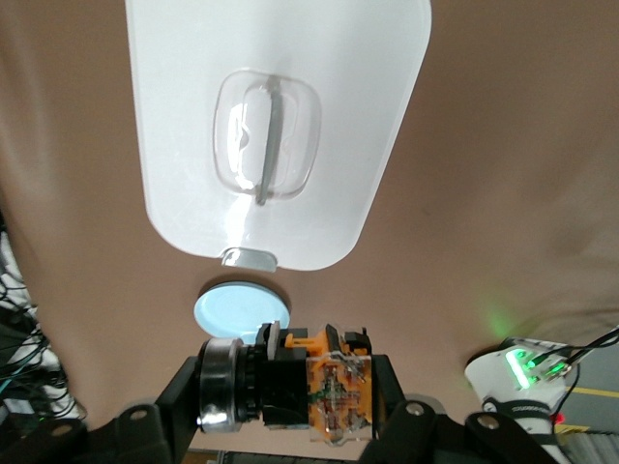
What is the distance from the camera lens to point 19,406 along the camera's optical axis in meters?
0.977

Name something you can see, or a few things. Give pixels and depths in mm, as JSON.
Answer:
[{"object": "blue plate", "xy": [241, 307], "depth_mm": 731}, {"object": "switch", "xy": [308, 389], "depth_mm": 134}, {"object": "white box", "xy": [280, 126], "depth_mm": 342}]

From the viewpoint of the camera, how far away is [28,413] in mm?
1002

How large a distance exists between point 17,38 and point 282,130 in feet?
1.150

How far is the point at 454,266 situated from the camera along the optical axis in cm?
66.3

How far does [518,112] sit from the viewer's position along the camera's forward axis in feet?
1.603

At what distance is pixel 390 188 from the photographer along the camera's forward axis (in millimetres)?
559

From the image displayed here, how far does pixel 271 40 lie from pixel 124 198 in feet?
1.283

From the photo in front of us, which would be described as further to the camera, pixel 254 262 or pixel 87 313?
pixel 87 313

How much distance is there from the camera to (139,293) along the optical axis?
28.22 inches

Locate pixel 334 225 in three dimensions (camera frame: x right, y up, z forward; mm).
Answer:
(25, 9, 416)

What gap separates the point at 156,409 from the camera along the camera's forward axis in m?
0.114

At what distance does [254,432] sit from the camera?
1.099 meters

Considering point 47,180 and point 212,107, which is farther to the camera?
point 47,180

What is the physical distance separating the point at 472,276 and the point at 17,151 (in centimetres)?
75.0

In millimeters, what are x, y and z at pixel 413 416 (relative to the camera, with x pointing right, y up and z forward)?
(29, -53, 108)

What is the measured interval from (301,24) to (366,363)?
262 mm

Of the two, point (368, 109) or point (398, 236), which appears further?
point (398, 236)
